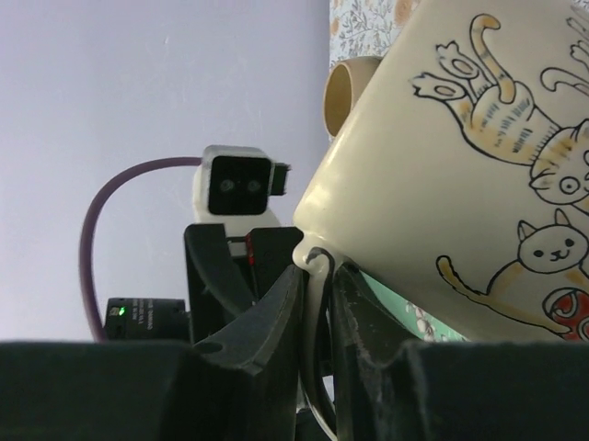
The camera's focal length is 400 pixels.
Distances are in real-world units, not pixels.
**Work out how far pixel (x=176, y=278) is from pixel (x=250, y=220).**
About 50.0 cm.

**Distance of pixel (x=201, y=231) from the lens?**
About 22.4 cm.

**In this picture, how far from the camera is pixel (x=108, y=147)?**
About 67.3 cm.

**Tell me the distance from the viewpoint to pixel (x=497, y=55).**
About 11.6 cm.

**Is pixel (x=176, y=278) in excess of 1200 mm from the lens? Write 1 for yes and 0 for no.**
0

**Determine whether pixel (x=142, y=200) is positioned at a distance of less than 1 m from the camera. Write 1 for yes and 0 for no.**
1

